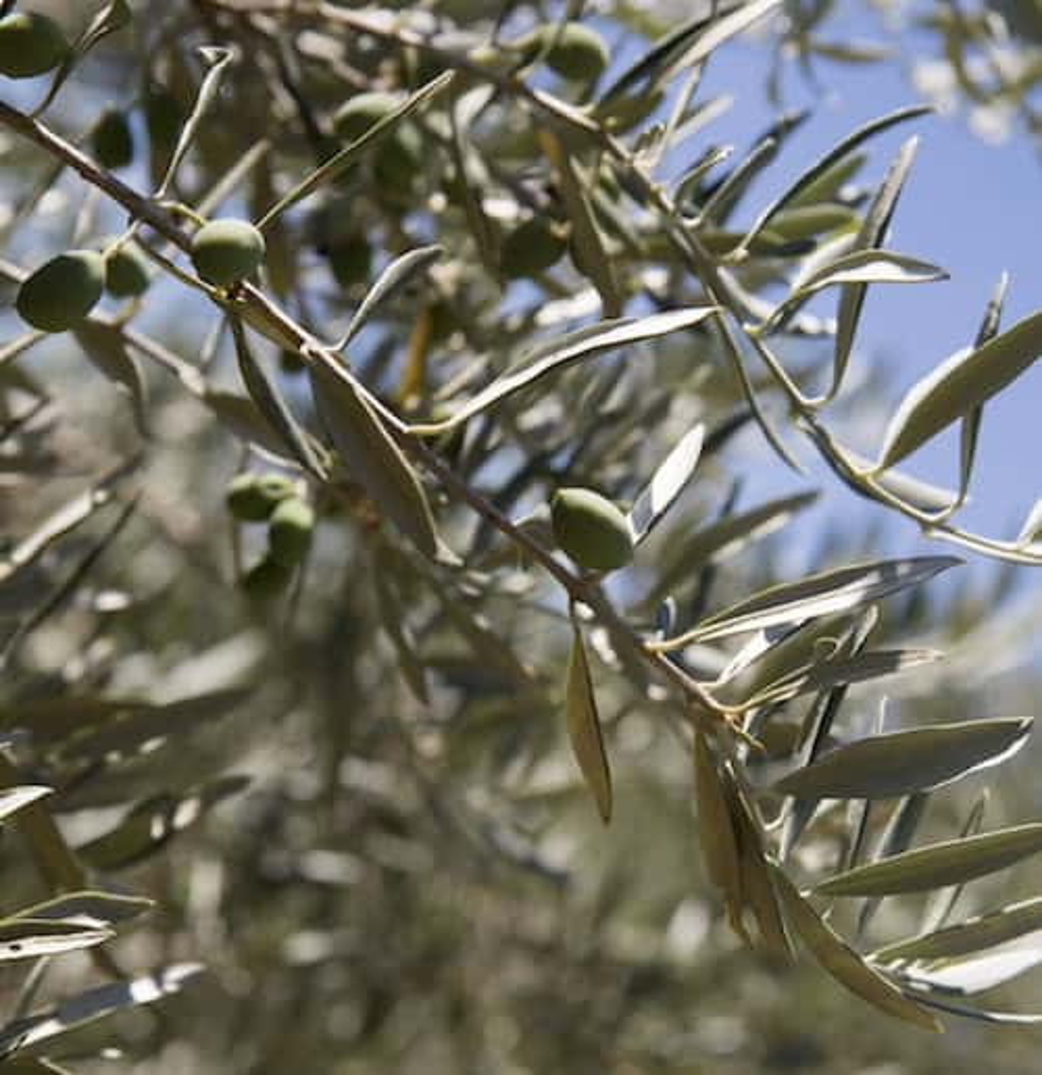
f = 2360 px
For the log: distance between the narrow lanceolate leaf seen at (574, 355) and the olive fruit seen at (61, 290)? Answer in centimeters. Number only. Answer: 9.9
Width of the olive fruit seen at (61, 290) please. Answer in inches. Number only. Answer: 0.5
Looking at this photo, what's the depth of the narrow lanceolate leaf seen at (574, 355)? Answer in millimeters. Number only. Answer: 442
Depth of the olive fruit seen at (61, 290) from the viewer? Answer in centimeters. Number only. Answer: 45.0
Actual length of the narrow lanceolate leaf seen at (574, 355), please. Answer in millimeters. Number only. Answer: 61
